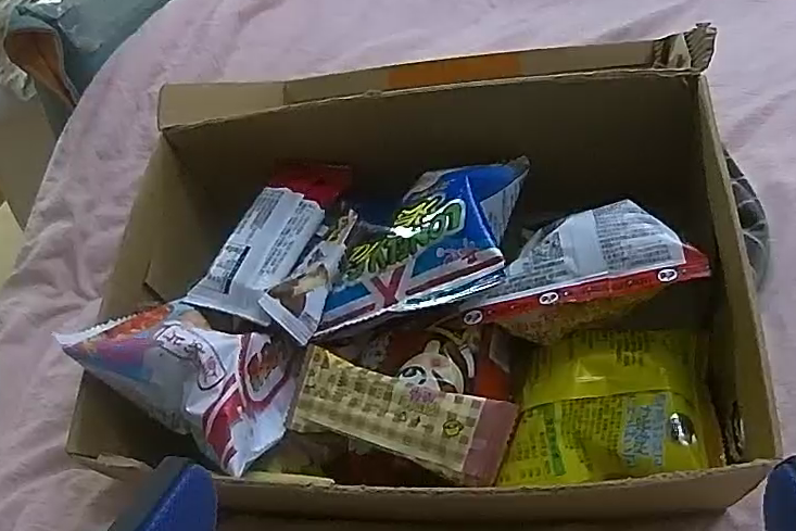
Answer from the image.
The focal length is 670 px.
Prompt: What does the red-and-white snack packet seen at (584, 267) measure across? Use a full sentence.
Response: The red-and-white snack packet seen at (584, 267) has a width of 4.6cm.

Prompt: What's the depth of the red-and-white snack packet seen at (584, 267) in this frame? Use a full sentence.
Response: Relative to the camera, the red-and-white snack packet seen at (584, 267) sits at a depth of 27.0cm.

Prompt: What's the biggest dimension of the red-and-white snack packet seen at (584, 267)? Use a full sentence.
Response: Taking its longest dimension, the red-and-white snack packet seen at (584, 267) measures about 9.2cm.

